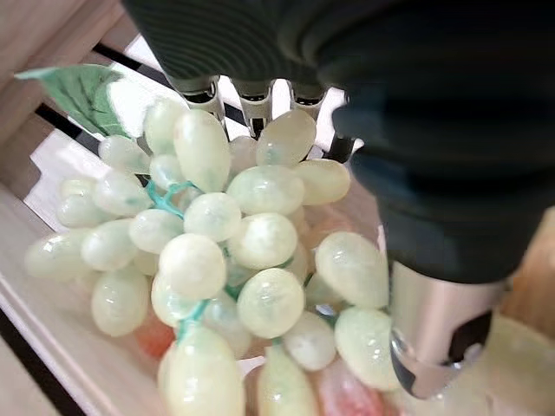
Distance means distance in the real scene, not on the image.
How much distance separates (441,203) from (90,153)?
0.851 ft

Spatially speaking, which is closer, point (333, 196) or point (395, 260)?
point (395, 260)

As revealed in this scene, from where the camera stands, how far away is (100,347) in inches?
4.42

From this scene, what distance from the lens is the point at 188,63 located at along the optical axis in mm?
85

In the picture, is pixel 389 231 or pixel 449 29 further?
pixel 389 231

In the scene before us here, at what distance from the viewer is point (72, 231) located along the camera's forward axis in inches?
4.90

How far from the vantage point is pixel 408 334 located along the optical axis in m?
0.080

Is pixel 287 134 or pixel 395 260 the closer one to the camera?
pixel 395 260

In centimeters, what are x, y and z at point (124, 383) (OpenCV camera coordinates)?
(-6.0, 6.0, 10.4)

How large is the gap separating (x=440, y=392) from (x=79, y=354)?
13.3cm

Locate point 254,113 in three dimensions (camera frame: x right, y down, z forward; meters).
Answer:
(-0.014, -0.055, 0.132)

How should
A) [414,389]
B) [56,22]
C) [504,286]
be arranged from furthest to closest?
[56,22]
[414,389]
[504,286]

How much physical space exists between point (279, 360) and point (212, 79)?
114mm

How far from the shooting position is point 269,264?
4.36 inches

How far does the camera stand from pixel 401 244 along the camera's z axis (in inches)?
2.62

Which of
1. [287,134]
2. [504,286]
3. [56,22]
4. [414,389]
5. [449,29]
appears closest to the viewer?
[449,29]

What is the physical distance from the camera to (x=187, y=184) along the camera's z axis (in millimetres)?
114

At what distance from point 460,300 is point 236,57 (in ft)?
0.291

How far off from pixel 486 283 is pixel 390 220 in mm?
25

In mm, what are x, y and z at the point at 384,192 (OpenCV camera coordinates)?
(23, -7, 60)

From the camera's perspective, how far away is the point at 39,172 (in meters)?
0.215

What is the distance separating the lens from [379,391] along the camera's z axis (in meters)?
0.107

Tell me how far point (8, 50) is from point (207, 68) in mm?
249
